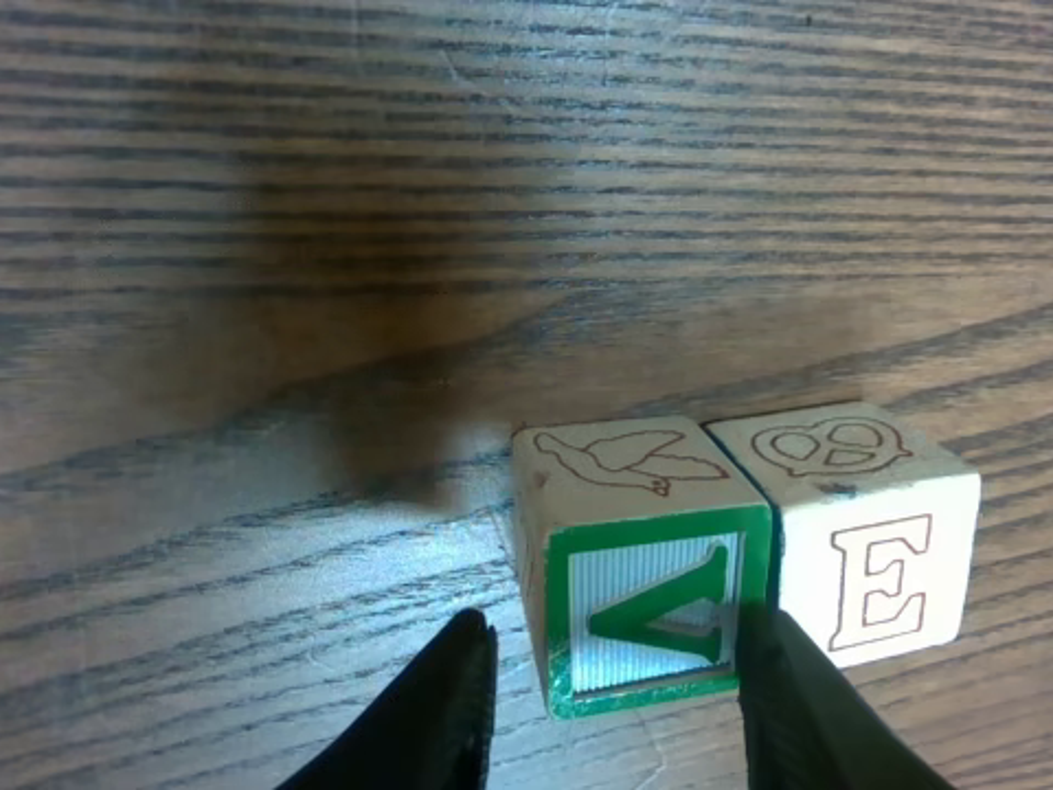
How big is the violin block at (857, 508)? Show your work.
Real span ≈ 3.9 cm
Endpoints: (832, 407), (893, 654)
Apparent span = √((893 − 832)² + (654 − 407)²) = 254 px
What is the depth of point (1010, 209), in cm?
11.8
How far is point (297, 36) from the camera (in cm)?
8.6
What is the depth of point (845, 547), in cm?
9.6
